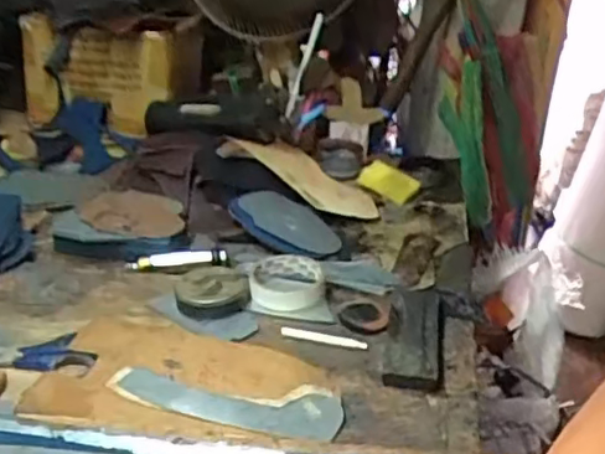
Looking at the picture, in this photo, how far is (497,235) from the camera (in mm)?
1157

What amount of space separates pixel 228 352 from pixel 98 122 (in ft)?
1.901

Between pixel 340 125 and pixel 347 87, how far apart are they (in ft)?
0.275

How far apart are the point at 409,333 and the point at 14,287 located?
449mm

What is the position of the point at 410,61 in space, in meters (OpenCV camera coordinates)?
(0.178, -0.272, 1.195)

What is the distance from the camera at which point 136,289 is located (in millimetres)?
844

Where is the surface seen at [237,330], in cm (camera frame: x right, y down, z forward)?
(-6.7, 10.8, 76.6)

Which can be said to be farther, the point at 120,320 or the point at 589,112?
the point at 589,112

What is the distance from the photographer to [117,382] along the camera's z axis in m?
0.676

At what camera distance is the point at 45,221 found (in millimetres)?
1023

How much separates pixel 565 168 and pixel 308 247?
6.534 ft

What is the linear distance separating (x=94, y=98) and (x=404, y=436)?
835 millimetres

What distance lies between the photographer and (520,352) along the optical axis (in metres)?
1.095

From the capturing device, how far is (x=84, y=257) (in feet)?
3.019

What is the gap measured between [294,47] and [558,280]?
25.16 inches

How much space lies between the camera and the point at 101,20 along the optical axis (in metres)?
1.105

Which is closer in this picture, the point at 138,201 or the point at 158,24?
the point at 138,201

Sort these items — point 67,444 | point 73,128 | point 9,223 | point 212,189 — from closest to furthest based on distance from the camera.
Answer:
point 67,444 → point 9,223 → point 212,189 → point 73,128

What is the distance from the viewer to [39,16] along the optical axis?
1.149m

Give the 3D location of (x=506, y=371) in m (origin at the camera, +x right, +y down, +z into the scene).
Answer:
(0.311, 0.220, 1.102)

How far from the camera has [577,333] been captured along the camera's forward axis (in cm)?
215.5

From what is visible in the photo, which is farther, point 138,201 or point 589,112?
point 589,112

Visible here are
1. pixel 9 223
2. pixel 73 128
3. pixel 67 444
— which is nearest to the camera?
pixel 67 444
